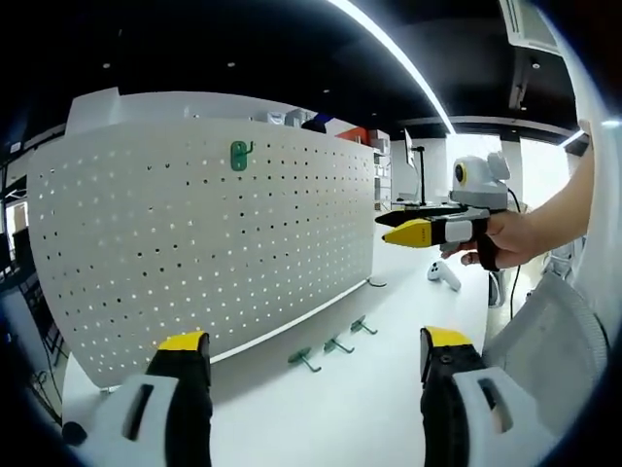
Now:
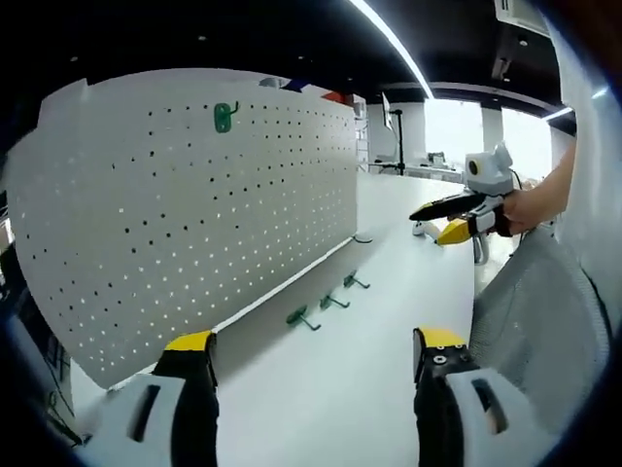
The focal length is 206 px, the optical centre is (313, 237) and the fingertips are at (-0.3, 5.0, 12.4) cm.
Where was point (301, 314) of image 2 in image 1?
[303, 355]
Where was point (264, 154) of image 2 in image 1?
[279, 194]
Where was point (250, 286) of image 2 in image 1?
[256, 322]
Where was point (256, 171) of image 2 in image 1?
[270, 211]
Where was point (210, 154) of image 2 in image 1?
[225, 191]
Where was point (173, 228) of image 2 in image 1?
[184, 259]
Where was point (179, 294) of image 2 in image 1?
[184, 320]
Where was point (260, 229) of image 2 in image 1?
[271, 268]
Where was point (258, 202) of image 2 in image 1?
[270, 242]
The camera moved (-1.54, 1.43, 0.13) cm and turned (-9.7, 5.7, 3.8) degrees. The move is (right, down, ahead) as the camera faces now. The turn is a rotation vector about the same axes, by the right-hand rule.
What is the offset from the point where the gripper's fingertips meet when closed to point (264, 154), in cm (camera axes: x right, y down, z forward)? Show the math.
Same point in image 1: (279, 194)
Lens distortion: too large to triangulate
Depth: about 30.2 cm
Right of the camera: about -7.8 cm
Down from the camera: about -13.2 cm
From the fingertips = (right, down, depth) - fingertips = (-7.8, -13.2, 30.2) - (-0.3, 5.0, 12.4) = (-7.5, -18.2, 17.8) cm
Would closing now pinch that exact spot? no
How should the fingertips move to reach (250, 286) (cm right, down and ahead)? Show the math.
Same point in image 1: (256, 322)
Lens distortion: small
With the camera's turn undone = (256, 322) rotated by (9.7, -5.7, -3.8) degrees = (242, 290)
Disparity in x = 242 - 250 = -8 px, too small to triangulate
Depth: about 33.6 cm
Right of the camera: about -10.9 cm
Down from the camera: about 8.4 cm
From the fingertips = (right, down, depth) - fingertips = (-10.9, 8.4, 33.6) - (-0.3, 5.0, 12.4) = (-10.6, 3.4, 21.2) cm
Would closing now pinch that exact spot? no
